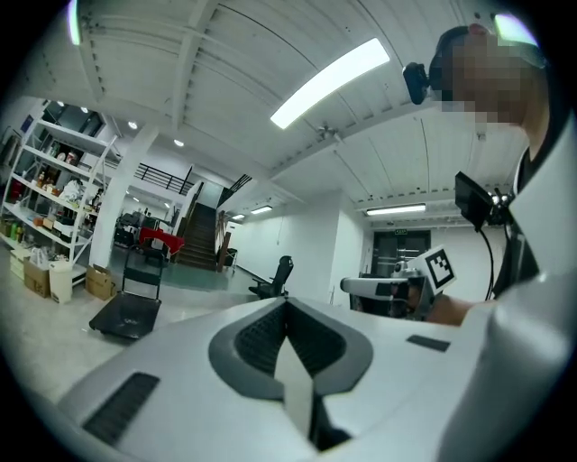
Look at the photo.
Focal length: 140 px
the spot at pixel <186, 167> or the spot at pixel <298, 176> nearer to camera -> the spot at pixel <298, 176>
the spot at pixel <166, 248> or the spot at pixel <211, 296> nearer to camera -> the spot at pixel <211, 296>
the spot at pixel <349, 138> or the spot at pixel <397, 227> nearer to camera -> the spot at pixel <349, 138>
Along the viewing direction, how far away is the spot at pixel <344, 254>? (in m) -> 2.79 m
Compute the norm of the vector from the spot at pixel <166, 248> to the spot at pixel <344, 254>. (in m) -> 4.16 m
